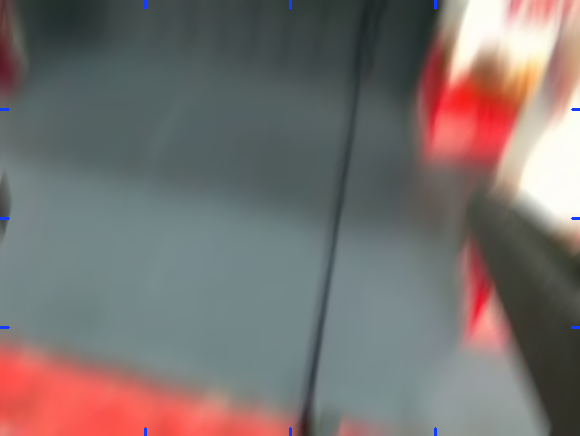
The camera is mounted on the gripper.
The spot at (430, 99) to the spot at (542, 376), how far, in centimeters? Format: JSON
{"estimate_cm": 31.5}
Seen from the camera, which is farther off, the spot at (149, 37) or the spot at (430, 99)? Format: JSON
{"estimate": "spot at (149, 37)"}
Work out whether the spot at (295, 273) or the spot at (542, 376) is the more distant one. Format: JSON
{"estimate": "spot at (295, 273)"}
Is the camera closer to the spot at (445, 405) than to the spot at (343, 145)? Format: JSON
{"estimate": true}
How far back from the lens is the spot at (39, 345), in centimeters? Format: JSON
{"estimate_cm": 25.1}
